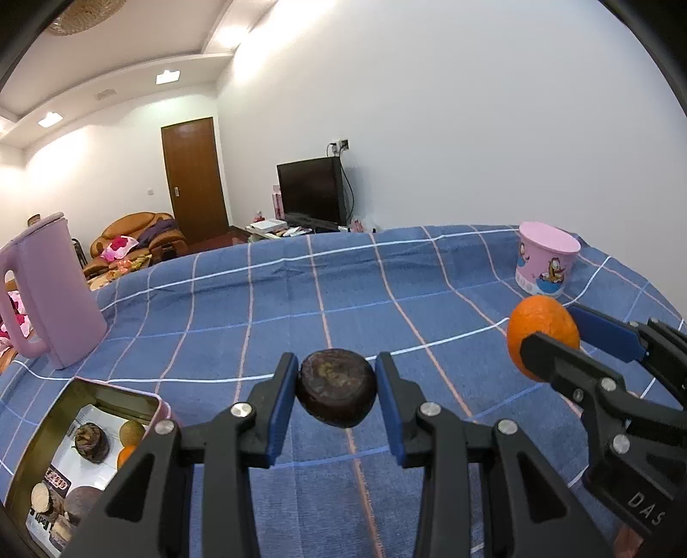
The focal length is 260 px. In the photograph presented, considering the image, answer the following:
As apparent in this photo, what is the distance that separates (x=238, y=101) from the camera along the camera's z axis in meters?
2.49

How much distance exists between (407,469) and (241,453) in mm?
124

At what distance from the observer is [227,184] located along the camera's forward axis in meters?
3.79

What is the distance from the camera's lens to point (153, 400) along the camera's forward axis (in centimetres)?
14.3

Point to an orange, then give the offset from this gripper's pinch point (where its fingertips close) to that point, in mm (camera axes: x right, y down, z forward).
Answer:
[542, 329], offset (95, -19, -38)

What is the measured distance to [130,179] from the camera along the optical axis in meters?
2.76

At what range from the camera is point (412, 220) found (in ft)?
4.33

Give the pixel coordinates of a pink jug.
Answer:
(52,292)

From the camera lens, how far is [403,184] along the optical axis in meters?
1.27

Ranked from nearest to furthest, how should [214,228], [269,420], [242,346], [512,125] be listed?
[269,420] < [242,346] < [512,125] < [214,228]

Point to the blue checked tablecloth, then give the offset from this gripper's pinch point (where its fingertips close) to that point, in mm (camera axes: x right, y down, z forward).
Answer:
(344, 301), offset (10, -26, 197)

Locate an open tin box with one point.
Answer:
(107, 397)

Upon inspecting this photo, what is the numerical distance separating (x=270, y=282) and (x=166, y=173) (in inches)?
165.35

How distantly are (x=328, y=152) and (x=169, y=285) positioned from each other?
159.5cm

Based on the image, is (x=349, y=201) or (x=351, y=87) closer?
(x=351, y=87)

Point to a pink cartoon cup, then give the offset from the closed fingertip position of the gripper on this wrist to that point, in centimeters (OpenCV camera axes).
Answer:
(545, 266), offset (27.9, -7.1, 13.5)

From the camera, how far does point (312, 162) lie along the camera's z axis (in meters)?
1.57

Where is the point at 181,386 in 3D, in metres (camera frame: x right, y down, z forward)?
(-0.150, 0.091, 0.213)

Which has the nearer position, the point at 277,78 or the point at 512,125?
the point at 512,125

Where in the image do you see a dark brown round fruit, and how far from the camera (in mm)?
[337, 394], 102 mm

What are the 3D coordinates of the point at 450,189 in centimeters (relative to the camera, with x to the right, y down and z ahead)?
(52.4, -47.7, 106.0)

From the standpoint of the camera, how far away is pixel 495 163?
2.692 ft

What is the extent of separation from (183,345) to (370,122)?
58.02 inches
